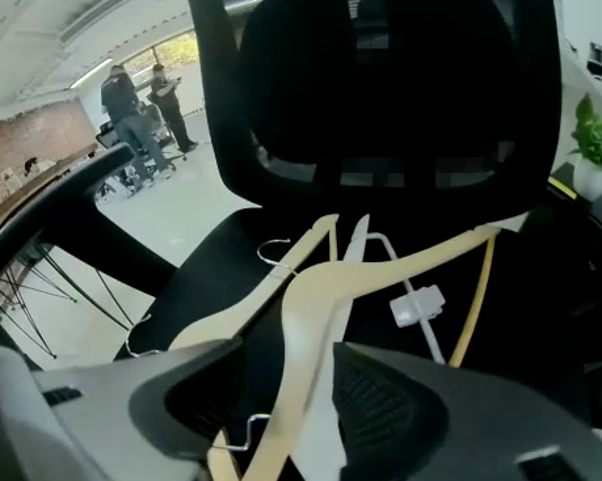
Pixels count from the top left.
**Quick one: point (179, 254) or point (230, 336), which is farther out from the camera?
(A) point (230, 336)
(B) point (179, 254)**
(B)

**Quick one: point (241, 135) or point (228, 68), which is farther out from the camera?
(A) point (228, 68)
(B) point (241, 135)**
(B)

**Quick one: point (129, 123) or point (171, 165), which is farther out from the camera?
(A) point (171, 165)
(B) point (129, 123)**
(A)

